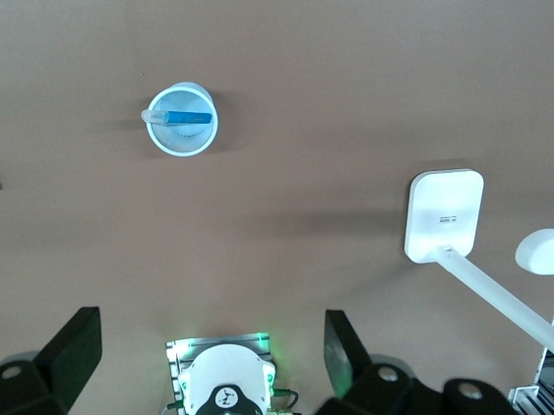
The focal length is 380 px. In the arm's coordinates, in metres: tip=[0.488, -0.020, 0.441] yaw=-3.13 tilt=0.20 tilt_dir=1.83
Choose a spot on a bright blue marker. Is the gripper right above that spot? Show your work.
Bright blue marker: at (184, 117)
Going straight down, the gripper lands at: (216, 130)
Error right in the image: about -0.043 m
Error up in the image: about 0.029 m
Image right, in the arm's axes = (cos(yaw), sin(yaw)) = (cos(-3.13), sin(-3.13)) = (-1.000, -0.012)
Image up, in the arm's axes = (-sin(yaw), cos(yaw)) = (0.012, -1.000)
Move = error right * image right + error up * image up = -0.043 * (-1.000, -0.012) + 0.029 * (0.012, -1.000) = (0.043, -0.028) m
Target = tip + move = (0.488, -0.020) + (0.043, -0.028) = (0.531, -0.048) m
Length of the move = sqrt(0.043^2 + (-0.028)^2) = 0.051 m
Lined up (within 0.02 m)? 0.051 >= 0.02, so no
